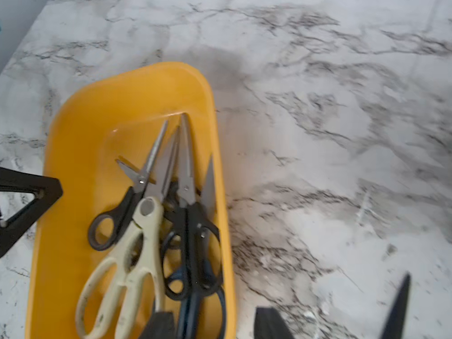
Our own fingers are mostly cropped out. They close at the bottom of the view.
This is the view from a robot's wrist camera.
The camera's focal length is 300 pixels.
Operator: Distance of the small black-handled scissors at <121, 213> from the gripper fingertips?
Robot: About 20.3 centimetres.
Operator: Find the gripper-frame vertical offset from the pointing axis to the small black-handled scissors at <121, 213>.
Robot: Down: 8.1 centimetres.
